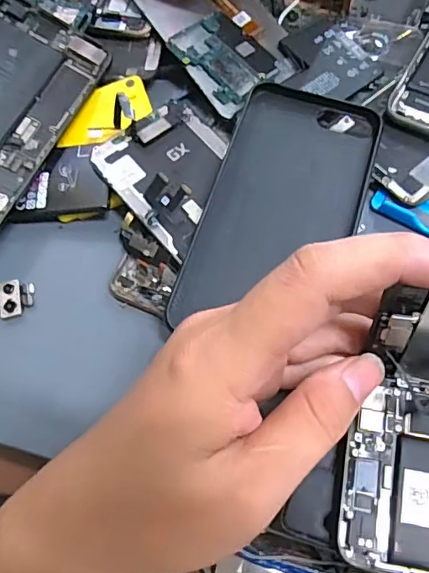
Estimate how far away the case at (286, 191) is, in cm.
27.0
